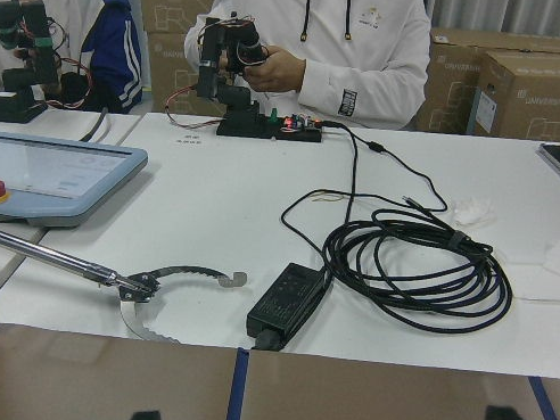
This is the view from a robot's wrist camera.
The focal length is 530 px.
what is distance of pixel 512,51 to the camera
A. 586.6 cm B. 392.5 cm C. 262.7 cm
C
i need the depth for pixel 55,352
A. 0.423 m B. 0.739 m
A
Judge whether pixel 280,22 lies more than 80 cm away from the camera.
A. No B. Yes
B
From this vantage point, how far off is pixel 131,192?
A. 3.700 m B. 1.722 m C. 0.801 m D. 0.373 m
C
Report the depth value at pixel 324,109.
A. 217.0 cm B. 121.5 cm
B
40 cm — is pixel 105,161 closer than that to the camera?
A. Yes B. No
B
